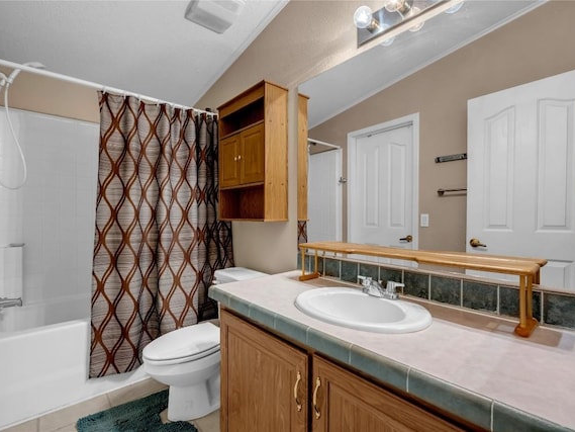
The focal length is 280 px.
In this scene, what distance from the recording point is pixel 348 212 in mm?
1473

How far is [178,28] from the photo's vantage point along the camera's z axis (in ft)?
6.40

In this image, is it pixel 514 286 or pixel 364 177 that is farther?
pixel 364 177

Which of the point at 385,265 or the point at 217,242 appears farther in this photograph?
the point at 217,242

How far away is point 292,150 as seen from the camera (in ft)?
5.79

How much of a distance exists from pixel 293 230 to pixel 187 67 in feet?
5.50

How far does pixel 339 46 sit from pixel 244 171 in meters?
0.89

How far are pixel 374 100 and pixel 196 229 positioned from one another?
1.42m

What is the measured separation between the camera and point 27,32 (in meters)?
1.81

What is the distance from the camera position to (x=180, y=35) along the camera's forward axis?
2014mm

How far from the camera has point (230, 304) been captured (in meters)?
1.18

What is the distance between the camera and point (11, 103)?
2152 millimetres

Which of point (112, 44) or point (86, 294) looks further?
point (86, 294)

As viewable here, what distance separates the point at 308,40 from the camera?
166cm

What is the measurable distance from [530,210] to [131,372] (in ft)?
7.56

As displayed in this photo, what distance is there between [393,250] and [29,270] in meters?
2.81

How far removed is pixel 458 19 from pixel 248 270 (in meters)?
1.75

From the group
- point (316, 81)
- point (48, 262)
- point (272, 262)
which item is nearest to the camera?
point (316, 81)

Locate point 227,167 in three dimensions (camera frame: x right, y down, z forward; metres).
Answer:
(-0.42, -0.34, 1.98)

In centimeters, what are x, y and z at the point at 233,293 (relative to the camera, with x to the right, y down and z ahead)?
(-23, 33, 120)

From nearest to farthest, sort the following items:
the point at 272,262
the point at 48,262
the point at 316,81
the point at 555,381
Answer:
1. the point at 555,381
2. the point at 316,81
3. the point at 272,262
4. the point at 48,262

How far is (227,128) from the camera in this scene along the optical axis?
6.93 feet

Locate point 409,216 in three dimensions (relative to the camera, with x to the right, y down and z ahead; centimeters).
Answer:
(52, 0, 123)
